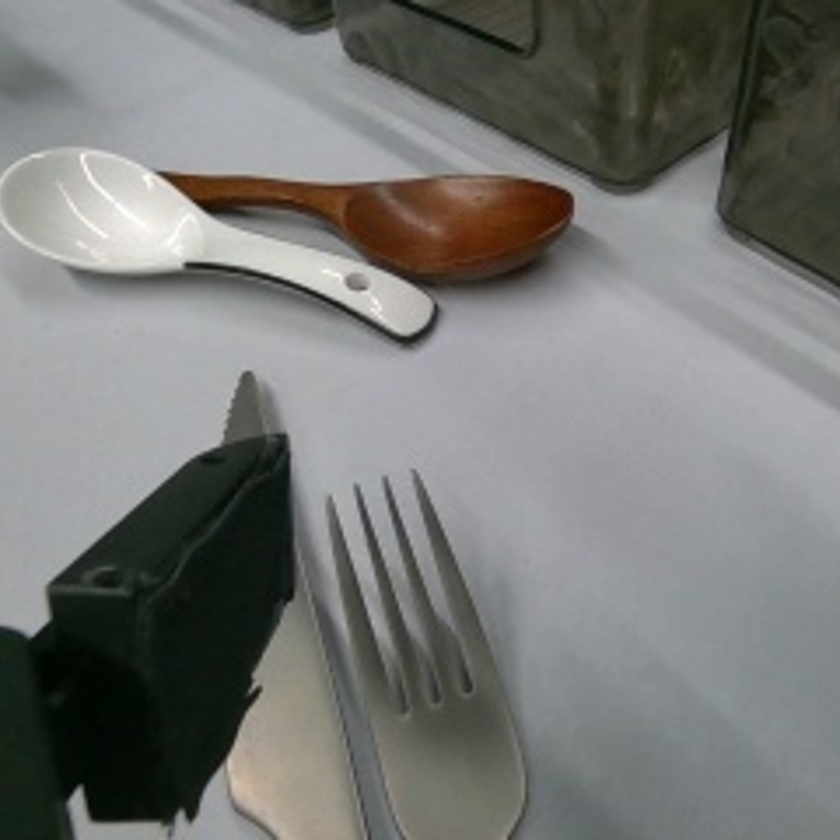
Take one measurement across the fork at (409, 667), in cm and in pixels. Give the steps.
True size ~ 2.4 cm
Edge pixels: (358, 682), (486, 645)
Apparent size = sqrt((486 - 358)**2 + (682 - 645)**2) = 133 px
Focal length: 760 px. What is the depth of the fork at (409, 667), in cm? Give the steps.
Depth = focal length * true size / apparent size = 760 * 2.4 / 133 = 13.7 cm
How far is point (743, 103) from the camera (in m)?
0.18
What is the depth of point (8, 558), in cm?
16.1
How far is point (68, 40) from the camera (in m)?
0.33
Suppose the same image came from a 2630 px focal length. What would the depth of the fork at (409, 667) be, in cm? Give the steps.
Depth = focal length * true size / apparent size = 2630 * 2.4 / 133 = 47.5 cm
